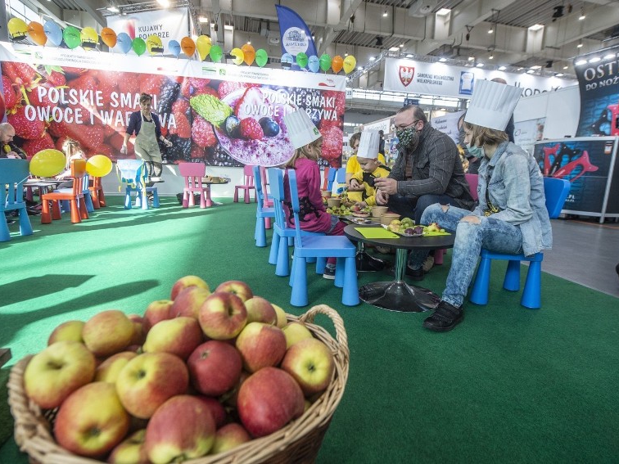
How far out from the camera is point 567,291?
9.65 feet

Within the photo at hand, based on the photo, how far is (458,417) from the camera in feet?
4.71

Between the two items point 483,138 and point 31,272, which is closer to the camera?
point 483,138

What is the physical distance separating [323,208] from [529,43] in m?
14.8

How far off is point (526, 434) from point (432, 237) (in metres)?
1.19

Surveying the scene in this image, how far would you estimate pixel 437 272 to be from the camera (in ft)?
11.4

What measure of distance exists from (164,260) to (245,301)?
2.83m

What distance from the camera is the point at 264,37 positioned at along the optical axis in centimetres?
1551

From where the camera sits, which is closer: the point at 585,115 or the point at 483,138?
the point at 483,138

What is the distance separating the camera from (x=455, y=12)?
11.6 m

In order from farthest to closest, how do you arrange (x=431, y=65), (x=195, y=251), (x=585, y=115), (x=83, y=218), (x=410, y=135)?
(x=431, y=65) > (x=585, y=115) > (x=83, y=218) > (x=195, y=251) > (x=410, y=135)

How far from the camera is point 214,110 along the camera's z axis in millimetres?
8870

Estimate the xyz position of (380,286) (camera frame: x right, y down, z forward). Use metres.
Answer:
(0.59, 0.45, 2.89)

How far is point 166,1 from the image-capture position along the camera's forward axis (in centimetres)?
944

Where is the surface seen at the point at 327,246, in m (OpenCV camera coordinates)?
(0.13, 0.11, 2.48)

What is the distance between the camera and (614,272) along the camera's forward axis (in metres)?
3.48

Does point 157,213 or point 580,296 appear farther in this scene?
point 157,213

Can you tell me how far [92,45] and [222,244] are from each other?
22.9 ft

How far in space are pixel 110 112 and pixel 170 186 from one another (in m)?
2.18

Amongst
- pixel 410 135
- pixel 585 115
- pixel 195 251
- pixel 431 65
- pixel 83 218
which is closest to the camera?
pixel 410 135

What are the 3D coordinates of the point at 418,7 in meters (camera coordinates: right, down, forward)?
(3.26, -6.68, 10.29)

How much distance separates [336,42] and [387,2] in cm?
391

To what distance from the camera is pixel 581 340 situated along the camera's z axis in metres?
2.11
